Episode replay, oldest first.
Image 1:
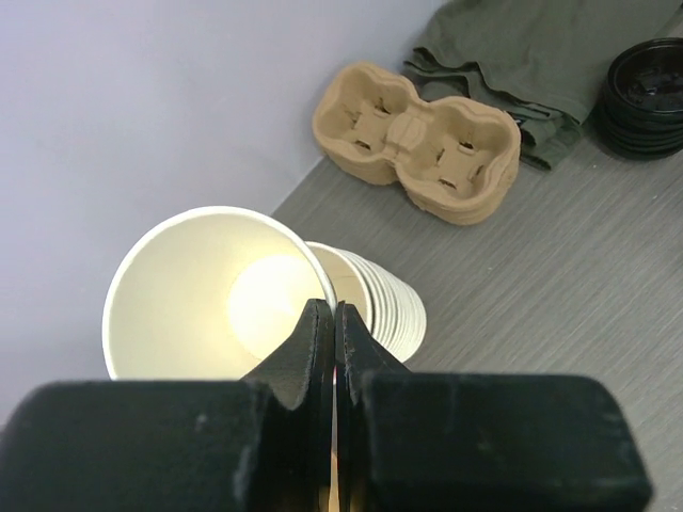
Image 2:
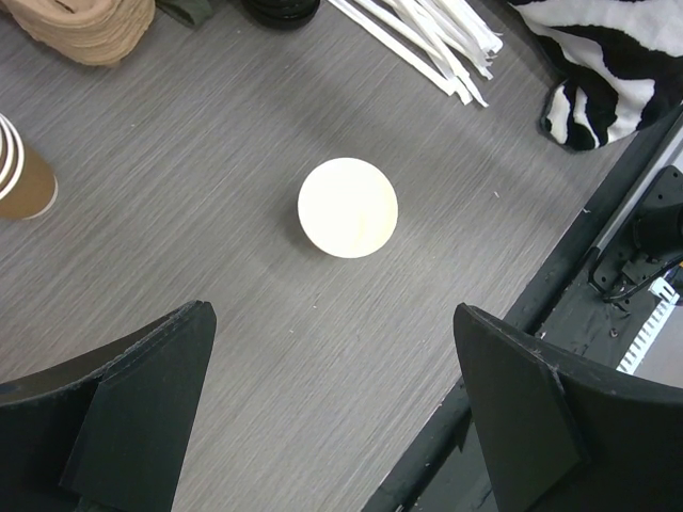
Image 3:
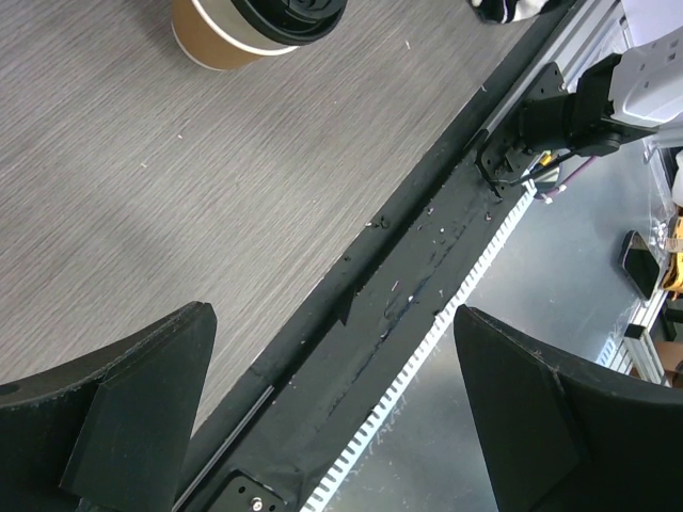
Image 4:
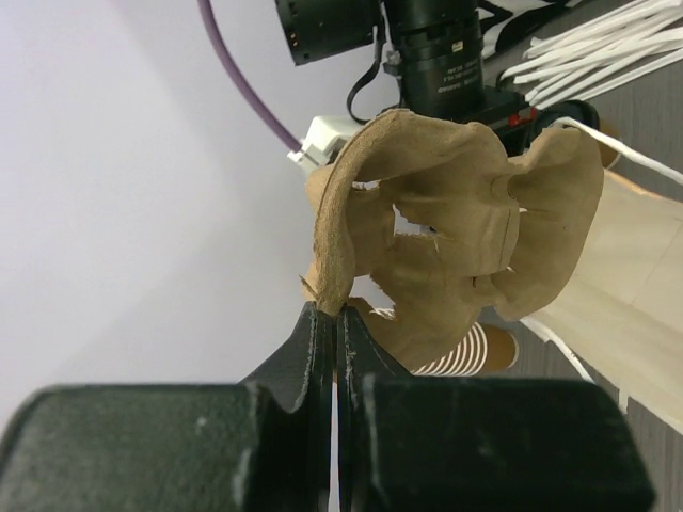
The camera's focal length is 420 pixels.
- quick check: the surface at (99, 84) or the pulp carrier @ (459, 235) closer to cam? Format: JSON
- {"answer": "pulp carrier @ (459, 235)"}
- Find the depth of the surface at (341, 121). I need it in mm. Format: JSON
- {"answer_mm": 279}
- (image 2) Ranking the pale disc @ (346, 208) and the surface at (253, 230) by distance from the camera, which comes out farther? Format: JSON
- {"answer": "surface at (253, 230)"}
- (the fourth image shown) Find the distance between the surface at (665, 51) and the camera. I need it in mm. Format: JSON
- {"answer_mm": 525}
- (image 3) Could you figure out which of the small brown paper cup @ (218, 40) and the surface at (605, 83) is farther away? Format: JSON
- {"answer": "surface at (605, 83)"}
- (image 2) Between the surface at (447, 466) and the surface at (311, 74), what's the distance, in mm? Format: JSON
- {"answer_mm": 454}
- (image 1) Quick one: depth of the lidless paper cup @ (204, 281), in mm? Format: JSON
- {"answer_mm": 184}
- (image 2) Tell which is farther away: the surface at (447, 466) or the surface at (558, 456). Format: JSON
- {"answer": "surface at (447, 466)"}
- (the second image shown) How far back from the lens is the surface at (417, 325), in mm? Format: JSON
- {"answer_mm": 457}
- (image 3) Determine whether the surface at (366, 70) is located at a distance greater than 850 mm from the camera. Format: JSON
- {"answer": false}
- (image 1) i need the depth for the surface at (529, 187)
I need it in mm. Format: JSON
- {"answer_mm": 469}
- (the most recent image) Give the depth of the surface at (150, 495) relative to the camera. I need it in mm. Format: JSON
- {"answer_mm": 29}
